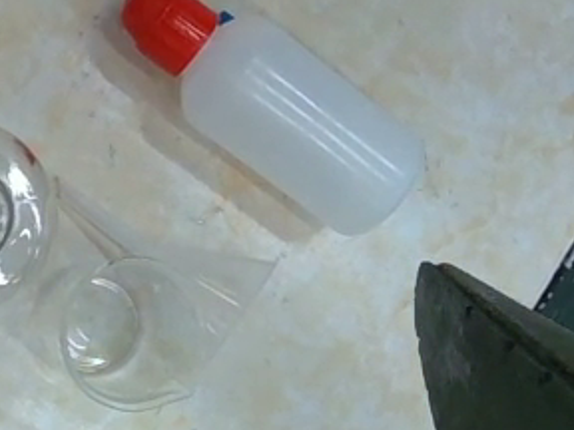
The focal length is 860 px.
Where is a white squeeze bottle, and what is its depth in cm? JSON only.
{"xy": [272, 104], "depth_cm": 37.5}
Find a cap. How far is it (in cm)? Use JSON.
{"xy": [172, 24], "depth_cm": 37.3}
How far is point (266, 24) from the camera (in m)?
0.386
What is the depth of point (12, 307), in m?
0.379
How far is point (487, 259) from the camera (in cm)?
45.8
